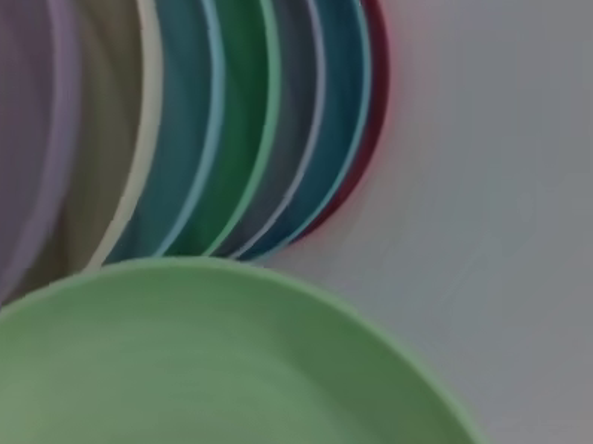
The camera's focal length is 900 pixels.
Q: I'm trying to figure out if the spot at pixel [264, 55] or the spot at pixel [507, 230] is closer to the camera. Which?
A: The spot at pixel [264, 55] is nearer the lens.
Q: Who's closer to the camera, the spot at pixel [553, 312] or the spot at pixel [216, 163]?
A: The closer one is the spot at pixel [216, 163].
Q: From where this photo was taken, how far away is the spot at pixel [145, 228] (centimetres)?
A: Roughly 34.7 centimeters.
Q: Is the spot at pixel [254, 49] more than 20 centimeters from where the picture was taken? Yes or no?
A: Yes.
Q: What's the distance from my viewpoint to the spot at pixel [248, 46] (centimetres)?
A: Maybe 35.9 centimeters.
